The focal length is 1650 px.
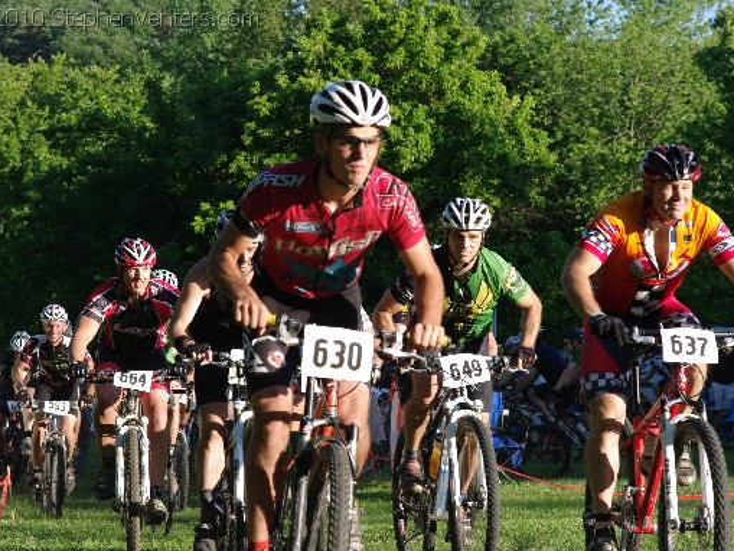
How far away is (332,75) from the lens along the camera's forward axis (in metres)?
45.5

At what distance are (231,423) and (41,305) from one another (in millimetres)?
40945

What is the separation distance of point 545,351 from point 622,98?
37.0m

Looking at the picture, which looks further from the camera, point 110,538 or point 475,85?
point 475,85

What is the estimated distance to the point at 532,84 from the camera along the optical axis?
5610cm

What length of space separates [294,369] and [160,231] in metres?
41.0

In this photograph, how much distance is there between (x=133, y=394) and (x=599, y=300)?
4115mm

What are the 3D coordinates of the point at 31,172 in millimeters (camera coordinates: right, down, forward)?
(-11652, -3576, 57350)

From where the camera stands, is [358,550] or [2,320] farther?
[2,320]

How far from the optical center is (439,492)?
8.38 m

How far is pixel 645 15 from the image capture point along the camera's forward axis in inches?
2471

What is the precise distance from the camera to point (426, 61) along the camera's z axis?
155ft

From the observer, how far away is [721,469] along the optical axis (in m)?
6.73

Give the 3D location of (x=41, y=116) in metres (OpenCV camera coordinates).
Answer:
(-13.23, -6.47, 67.15)

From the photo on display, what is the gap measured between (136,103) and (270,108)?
63.8 ft

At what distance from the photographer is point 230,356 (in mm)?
8352

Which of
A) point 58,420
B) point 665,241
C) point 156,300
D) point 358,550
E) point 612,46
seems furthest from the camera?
point 612,46

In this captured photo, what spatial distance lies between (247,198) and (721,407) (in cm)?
2052

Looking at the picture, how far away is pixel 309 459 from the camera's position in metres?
6.37

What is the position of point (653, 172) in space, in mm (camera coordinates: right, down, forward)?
(1338, -481, 7681)

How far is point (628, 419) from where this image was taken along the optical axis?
26.0 feet

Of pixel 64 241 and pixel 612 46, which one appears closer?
pixel 64 241

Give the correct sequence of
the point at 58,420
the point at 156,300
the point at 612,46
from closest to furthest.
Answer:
1. the point at 156,300
2. the point at 58,420
3. the point at 612,46
